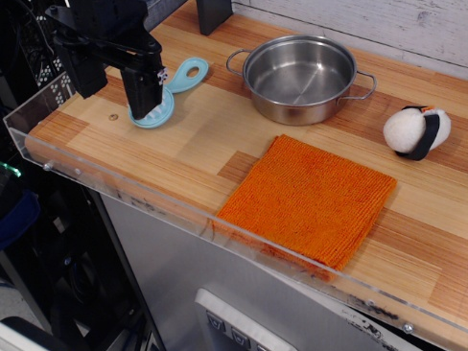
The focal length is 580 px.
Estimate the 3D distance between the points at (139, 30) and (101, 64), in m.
0.072
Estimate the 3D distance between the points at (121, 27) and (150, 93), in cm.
5.4
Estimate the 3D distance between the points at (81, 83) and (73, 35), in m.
0.039
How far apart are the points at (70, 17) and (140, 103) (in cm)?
8.0
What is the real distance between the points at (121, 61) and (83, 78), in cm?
5.4
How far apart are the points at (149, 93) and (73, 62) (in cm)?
6.2
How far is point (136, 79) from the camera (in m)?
0.406
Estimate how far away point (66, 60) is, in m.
0.436
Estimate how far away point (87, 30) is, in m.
0.404
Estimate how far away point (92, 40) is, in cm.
40.5
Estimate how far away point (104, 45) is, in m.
0.429
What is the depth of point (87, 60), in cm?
45.0
